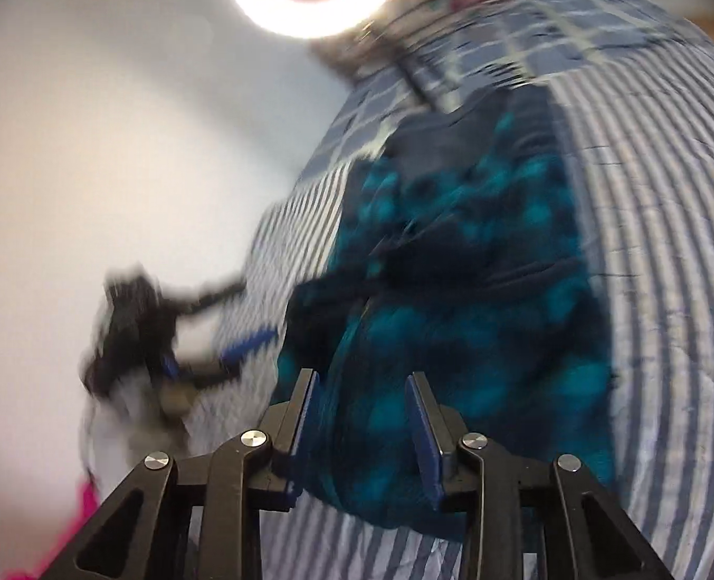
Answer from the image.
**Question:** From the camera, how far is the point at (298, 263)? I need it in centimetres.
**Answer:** 51.0

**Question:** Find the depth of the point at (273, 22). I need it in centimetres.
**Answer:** 40.1

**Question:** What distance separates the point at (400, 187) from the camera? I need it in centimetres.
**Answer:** 36.4

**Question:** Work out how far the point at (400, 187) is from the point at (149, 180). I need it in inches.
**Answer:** 22.0

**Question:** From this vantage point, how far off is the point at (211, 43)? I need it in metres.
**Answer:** 0.648

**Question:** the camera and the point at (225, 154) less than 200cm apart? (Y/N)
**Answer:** Y

